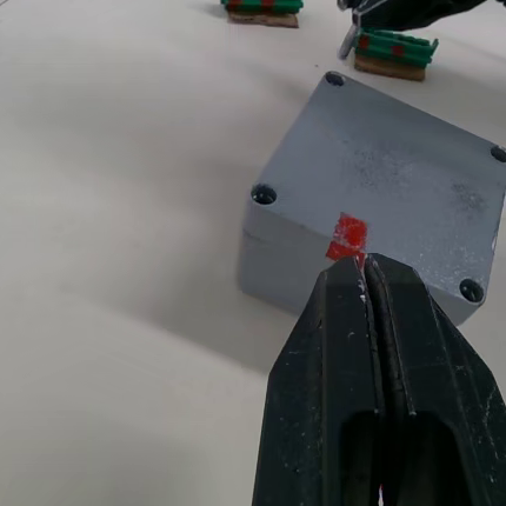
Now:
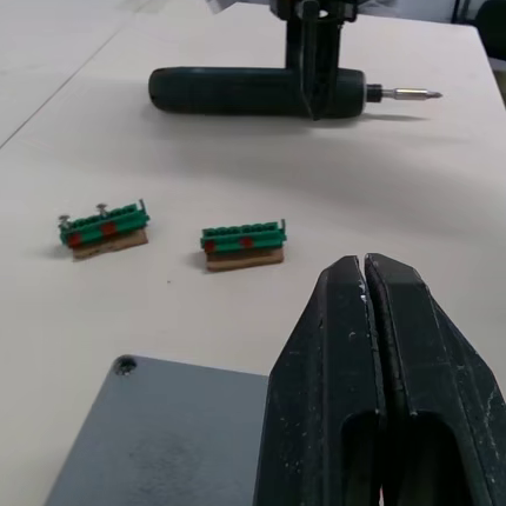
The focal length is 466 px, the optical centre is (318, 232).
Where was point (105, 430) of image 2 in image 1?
[318, 118]
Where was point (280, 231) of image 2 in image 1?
[430, 50]
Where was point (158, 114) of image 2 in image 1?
out of view
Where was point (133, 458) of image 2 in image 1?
[344, 145]
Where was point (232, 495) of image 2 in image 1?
[430, 196]
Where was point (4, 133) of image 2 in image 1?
out of view
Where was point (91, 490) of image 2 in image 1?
[310, 155]
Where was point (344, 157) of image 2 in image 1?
[486, 13]
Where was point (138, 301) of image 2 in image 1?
[288, 73]
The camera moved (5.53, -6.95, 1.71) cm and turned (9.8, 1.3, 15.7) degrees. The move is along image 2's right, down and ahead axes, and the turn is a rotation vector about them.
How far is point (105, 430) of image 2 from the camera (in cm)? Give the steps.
Same point in image 1: (318, 118)
Lens distortion: small
With the camera's turn undone = (318, 118) rotated by (-9.8, -1.3, -15.7) degrees = (288, 204)
Disparity in y = 204 - 430 = -226 px
Pixels from centre = 204 - 232 = -28 px
Depth = (focal length * move down - pixels from centre * move ahead) / disparity = (466 * (-6.95) - (-28) * 1.71) / (-226) = (-3238.7 - (-47.88)) / (-226) = -3190.82 / (-226) = 14.1 cm
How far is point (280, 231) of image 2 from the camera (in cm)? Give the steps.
Same point in image 1: (430, 50)
Lens distortion: small
With the camera's turn undone = (430, 50) rotated by (-9.8, -1.3, -15.7) degrees = (374, 116)
Disparity in y = 116 - 231 = -115 px
Pixels from centre = 116 - 232 = -116 px
Depth = (focal length * move down - pixels from centre * move ahead) / disparity = (466 * (-6.95) - (-116) * 1.71) / (-115) = (-3238.7 - (-198.36)) / (-115) = -3040.34 / (-115) = 26.4 cm
